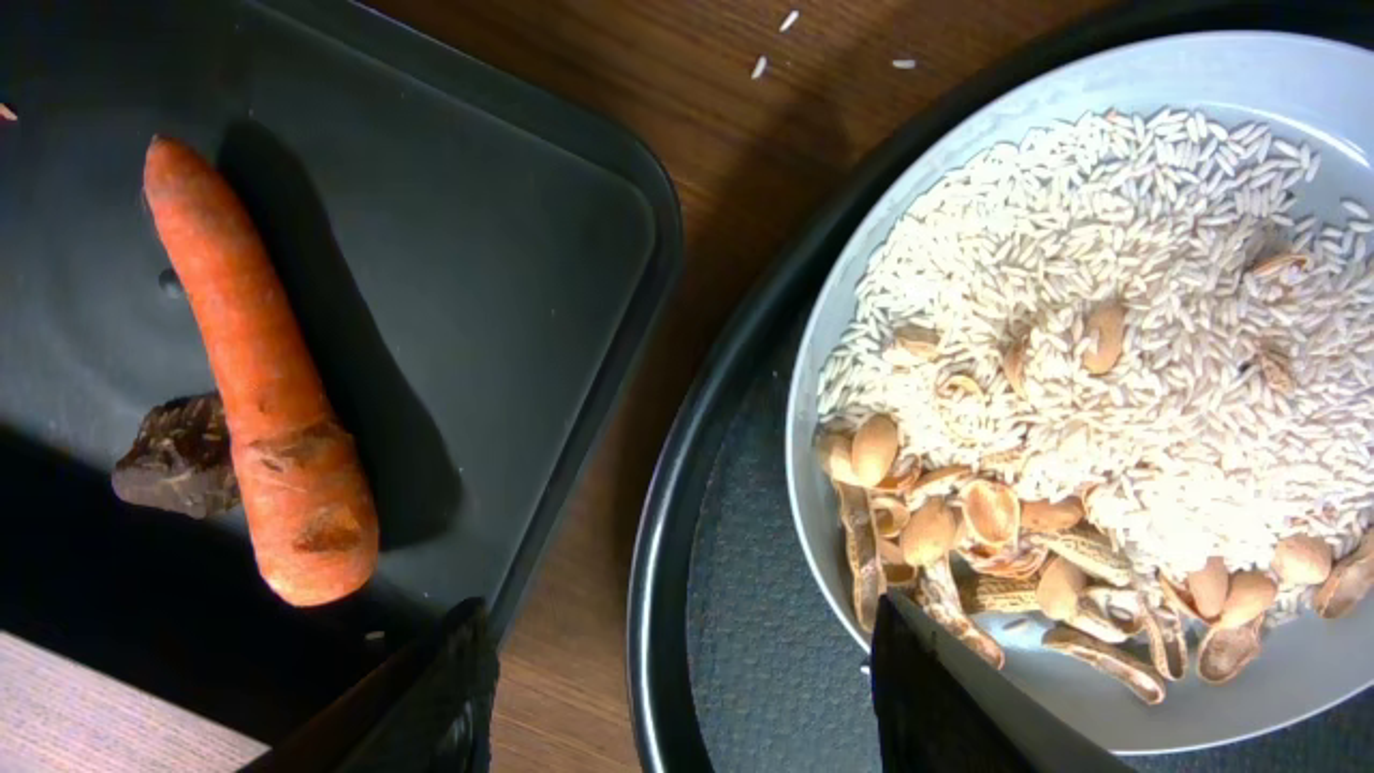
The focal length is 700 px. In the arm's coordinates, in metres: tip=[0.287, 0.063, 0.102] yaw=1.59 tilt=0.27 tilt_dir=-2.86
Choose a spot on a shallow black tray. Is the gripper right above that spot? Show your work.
Shallow black tray: at (494, 280)
Spot straight below the gripper: (709, 446)
Gap right in the image ≈ -0.062 m
Gap up in the image ≈ 0.042 m
Image right, in the arm's axes = (cos(yaw), sin(yaw)) = (cos(1.59), sin(1.59)) = (-0.019, 1.000)
Image up, in the arm's axes = (-sin(yaw), cos(yaw)) = (-1.000, -0.019)
Move = gap right × image right + gap up × image up = -0.062 × (-0.019, 1.000) + 0.042 × (-1.000, -0.019) = (-0.041, -0.063) m
Target = tip + move = (0.287, 0.063) + (-0.041, -0.063) = (0.246, 0.000) m
Distance to move = √((-0.041)² + (-0.063)²) = 0.075 m
Lined up (within 0.02 m)? 0.075 ≥ 0.02, so no
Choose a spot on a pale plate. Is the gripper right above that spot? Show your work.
Pale plate: at (1287, 78)
Spot straight below the gripper: (709, 446)
Gap right in the image ≈ 0.136 m
Gap up in the image ≈ 0.093 m
Image right, in the arm's axes = (cos(yaw), sin(yaw)) = (cos(1.59), sin(1.59)) = (-0.019, 1.000)
Image up, in the arm's axes = (-sin(yaw), cos(yaw)) = (-1.000, -0.019)
Move = gap right × image right + gap up × image up = 0.136 × (-0.019, 1.000) + 0.093 × (-1.000, -0.019) = (-0.096, 0.134) m
Target = tip + move = (0.287, 0.063) + (-0.096, 0.134) = (0.191, 0.197) m
Distance to move = √((-0.096)² + 0.134²) = 0.165 m
Lined up (within 0.02 m)? 0.165 ≥ 0.02, so no
